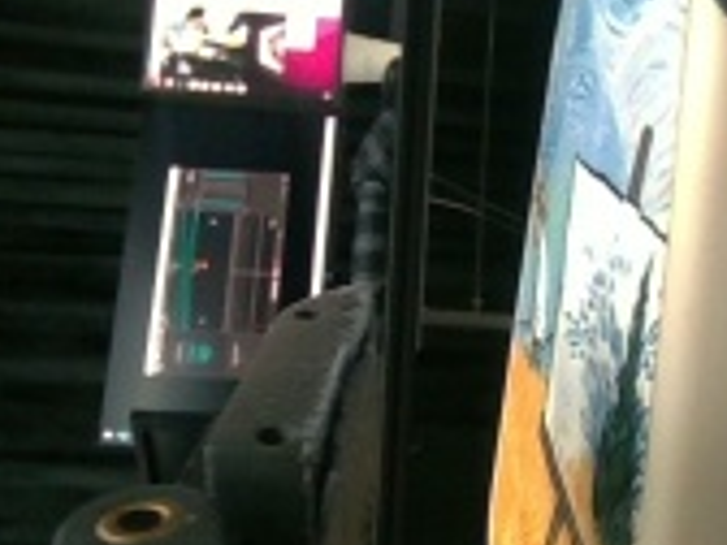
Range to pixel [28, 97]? Approx. 207.6 centimeters.
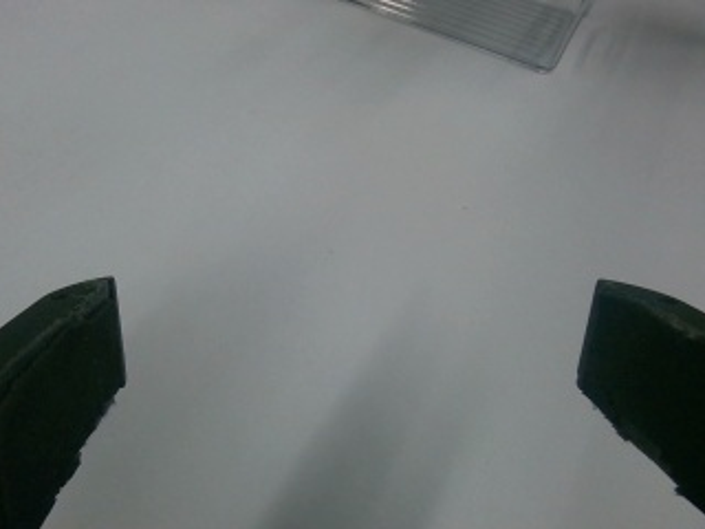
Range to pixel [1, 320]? Approx. 17.7 centimeters.
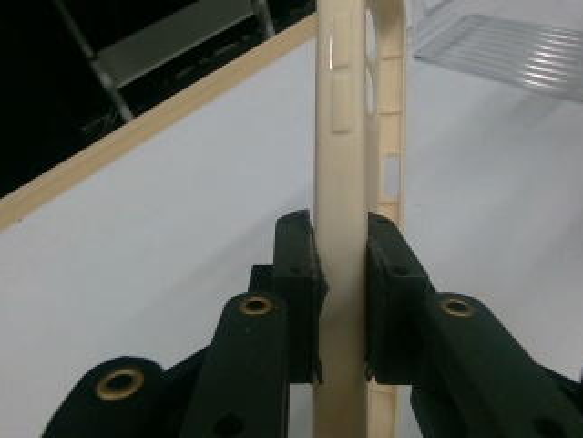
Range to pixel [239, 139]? Approx. 34.5 centimeters.
